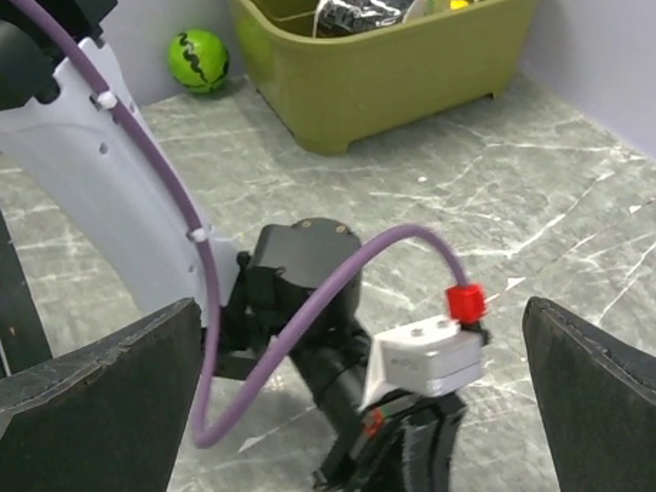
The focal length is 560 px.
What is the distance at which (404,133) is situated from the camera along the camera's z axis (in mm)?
733

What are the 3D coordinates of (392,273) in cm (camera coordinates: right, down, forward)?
(6.8, 2.8, 58.3)

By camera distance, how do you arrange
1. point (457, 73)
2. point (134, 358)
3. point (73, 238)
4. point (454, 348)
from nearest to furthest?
1. point (134, 358)
2. point (454, 348)
3. point (73, 238)
4. point (457, 73)

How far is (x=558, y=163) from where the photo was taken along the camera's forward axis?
2.252ft

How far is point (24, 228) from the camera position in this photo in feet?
2.13

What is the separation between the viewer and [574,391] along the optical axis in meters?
0.11

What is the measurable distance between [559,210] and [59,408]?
2.069ft

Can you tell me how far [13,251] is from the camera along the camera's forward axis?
24.71 inches

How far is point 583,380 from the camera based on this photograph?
0.337ft

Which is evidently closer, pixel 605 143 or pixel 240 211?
pixel 240 211

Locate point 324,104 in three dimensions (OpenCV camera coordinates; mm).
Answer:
(-3, -161, 640)

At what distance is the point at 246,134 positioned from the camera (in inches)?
29.20

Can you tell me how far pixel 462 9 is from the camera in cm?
60.8

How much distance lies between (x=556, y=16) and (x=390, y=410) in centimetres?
64.0

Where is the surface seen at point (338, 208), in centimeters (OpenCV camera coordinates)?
(1.3, -4.3, 64.7)

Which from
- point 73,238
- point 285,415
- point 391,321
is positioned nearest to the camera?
point 285,415

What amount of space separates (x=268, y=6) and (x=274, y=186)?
0.29 m

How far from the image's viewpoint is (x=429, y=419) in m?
0.32

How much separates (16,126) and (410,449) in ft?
0.85

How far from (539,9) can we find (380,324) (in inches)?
20.26

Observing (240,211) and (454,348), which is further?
(240,211)

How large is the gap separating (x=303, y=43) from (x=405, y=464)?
16.58 inches

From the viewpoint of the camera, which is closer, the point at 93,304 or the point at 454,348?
the point at 454,348
